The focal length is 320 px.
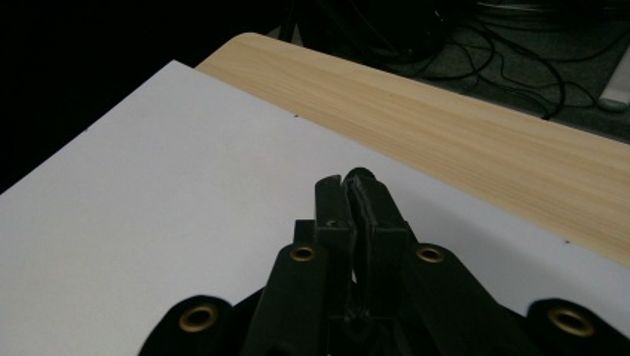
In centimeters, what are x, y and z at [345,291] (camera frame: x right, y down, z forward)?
(0.8, 2.8, 7.9)

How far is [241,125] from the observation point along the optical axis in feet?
0.93

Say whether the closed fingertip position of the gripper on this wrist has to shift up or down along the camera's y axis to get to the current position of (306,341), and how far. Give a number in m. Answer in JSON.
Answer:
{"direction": "down", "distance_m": 0.019}

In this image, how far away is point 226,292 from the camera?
195 millimetres

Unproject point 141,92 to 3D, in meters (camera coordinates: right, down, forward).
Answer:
(-0.190, -0.094, 0.354)

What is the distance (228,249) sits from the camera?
0.21 metres

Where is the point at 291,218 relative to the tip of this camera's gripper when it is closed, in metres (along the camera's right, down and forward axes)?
(-0.024, 0.021, 0.103)

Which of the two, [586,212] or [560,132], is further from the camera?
[560,132]

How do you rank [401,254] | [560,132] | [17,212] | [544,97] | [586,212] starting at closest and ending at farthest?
1. [401,254]
2. [586,212]
3. [560,132]
4. [17,212]
5. [544,97]

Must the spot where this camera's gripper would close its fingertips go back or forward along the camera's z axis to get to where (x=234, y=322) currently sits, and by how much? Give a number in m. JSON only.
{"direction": "back", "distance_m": 0.052}

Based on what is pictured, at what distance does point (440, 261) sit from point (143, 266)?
217mm

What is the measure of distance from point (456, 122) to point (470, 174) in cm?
5.0

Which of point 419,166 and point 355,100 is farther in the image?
point 355,100

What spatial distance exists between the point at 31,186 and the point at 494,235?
394mm

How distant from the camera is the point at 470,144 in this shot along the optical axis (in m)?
0.24

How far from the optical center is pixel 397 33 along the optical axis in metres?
1.21

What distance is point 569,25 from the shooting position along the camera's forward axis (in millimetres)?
1171

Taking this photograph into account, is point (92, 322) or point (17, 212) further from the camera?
point (17, 212)

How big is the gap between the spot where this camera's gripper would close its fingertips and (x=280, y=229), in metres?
0.11

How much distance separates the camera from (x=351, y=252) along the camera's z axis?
0.08 meters

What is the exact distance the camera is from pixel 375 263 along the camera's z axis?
7.7cm

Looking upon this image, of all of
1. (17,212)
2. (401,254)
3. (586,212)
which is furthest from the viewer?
(17,212)

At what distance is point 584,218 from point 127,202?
1.065ft

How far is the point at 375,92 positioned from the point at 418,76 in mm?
1039

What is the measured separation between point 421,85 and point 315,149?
120 mm

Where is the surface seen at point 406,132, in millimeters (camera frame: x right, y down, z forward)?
(74, -37, 262)

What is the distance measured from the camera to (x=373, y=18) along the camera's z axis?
1196 millimetres
